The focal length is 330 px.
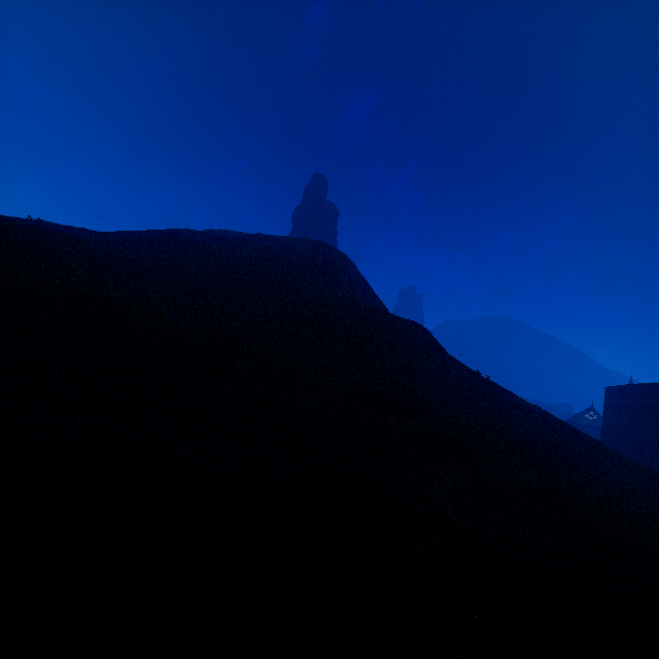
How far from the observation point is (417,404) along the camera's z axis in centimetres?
1975

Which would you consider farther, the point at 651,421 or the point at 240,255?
the point at 651,421

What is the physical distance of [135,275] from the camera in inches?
934

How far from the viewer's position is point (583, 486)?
1991 centimetres

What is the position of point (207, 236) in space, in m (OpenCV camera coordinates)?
(-15.17, -11.59, 40.97)

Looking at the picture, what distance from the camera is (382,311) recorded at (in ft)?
102

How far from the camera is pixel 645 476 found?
80.6 ft

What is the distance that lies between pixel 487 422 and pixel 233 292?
21.7m

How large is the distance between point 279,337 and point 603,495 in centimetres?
2114

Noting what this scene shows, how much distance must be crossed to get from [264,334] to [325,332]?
4.54m

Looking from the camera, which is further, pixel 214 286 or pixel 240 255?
pixel 240 255

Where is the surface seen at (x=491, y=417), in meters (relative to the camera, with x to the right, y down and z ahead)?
(12.57, 6.83, 25.55)

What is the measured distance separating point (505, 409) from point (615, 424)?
105ft

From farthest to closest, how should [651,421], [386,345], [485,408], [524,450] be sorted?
[651,421]
[485,408]
[386,345]
[524,450]

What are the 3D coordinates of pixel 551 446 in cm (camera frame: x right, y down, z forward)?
(1617, 852, 2402)

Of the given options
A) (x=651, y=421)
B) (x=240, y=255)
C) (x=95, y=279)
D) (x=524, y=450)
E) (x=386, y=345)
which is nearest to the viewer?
(x=95, y=279)

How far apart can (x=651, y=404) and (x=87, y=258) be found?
59.6 meters

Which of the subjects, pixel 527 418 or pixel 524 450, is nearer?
pixel 524 450

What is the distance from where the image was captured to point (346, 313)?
2753 cm

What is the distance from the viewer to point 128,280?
22531mm

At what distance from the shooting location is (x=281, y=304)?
1066 inches

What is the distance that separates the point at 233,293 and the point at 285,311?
504 cm

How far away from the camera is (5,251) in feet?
53.3
